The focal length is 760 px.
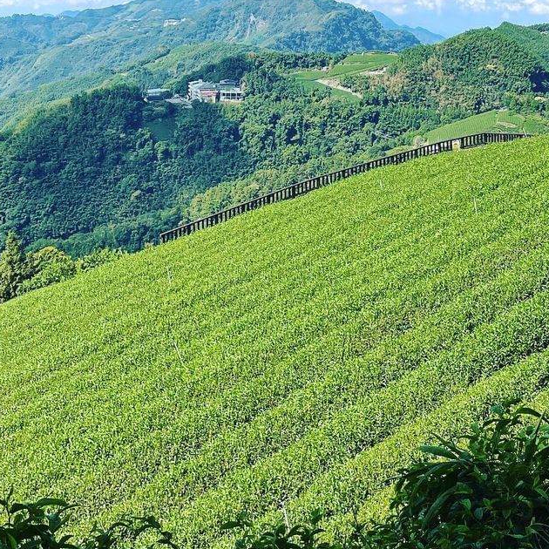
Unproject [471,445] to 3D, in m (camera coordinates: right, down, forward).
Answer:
(0.78, 0.68, 3.12)

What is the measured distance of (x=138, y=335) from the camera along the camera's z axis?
1844 cm

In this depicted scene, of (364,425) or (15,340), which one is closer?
(364,425)

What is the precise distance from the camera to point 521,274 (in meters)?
16.3

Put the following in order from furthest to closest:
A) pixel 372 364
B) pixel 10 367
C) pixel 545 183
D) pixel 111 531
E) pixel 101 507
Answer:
1. pixel 545 183
2. pixel 10 367
3. pixel 372 364
4. pixel 101 507
5. pixel 111 531

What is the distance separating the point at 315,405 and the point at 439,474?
33.8 ft

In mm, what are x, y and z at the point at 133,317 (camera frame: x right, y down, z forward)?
(-3635, 1098, 19748)

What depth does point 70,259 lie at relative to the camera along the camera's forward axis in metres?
49.5

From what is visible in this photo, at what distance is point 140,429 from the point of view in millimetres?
13689

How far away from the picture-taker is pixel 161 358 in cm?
1667

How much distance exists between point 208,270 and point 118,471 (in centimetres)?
1021

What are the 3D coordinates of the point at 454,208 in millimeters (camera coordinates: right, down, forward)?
(5201, -1918, 22118)

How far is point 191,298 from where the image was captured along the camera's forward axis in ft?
65.8

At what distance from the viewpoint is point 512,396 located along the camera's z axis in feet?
37.3

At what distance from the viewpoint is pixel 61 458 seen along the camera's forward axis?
1334 centimetres

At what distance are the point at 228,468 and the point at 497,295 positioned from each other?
6.97 m

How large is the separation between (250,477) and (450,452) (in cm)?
882

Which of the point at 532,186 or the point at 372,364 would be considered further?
the point at 532,186

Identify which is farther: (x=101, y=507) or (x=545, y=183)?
(x=545, y=183)

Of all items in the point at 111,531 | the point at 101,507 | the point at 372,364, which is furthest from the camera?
the point at 372,364

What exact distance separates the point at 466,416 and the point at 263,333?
626 centimetres

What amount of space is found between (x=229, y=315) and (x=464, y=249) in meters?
5.98

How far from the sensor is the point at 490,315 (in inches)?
596
